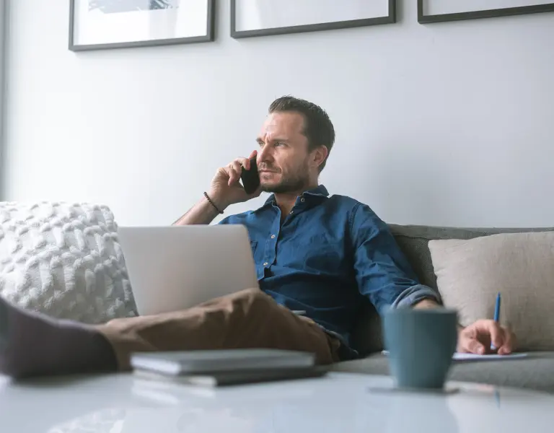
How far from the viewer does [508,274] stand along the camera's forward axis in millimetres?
1696

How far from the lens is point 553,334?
163cm

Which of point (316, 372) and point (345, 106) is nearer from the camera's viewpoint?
point (316, 372)

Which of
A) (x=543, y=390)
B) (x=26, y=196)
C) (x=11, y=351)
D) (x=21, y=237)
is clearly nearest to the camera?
(x=11, y=351)

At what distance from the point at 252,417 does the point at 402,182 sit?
1.67 metres

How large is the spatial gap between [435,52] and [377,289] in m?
0.92

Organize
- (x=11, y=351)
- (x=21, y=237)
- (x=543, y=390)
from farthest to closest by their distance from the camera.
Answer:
(x=21, y=237), (x=543, y=390), (x=11, y=351)

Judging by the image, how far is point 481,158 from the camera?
7.16 feet

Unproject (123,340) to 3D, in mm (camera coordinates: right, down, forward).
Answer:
(-221, 179, 965)

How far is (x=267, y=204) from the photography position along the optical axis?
2139 millimetres

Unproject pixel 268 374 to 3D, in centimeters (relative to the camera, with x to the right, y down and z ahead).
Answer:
(-1, 21, 88)

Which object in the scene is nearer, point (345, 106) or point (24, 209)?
point (24, 209)

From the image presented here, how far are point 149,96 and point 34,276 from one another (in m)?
1.10

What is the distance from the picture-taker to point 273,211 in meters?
2.13

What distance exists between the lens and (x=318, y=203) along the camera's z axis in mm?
2082

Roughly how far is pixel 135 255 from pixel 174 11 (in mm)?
1559

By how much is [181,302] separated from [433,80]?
1.36 metres

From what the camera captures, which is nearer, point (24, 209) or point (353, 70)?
point (24, 209)

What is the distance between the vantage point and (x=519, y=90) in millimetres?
2162

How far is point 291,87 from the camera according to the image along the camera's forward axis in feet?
7.92

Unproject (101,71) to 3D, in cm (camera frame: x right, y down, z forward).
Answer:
(-70, -58, 267)

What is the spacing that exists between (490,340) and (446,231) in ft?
1.78

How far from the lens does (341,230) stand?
1.95 meters
